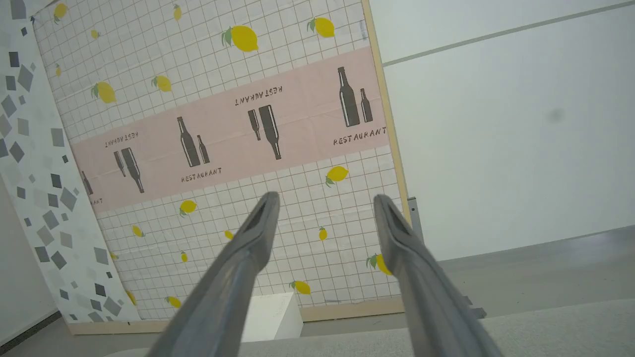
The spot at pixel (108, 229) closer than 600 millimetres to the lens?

No.

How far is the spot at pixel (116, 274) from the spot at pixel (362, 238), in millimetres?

Around 1128 millimetres.

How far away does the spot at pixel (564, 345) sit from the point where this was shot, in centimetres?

The spot at pixel (564, 345) sits about 28.7 centimetres away.

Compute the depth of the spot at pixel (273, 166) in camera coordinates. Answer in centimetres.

It's about 85.2 centimetres away.

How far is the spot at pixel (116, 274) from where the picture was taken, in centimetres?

The depth is 107.8 centimetres.

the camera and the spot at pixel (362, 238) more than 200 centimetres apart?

No.

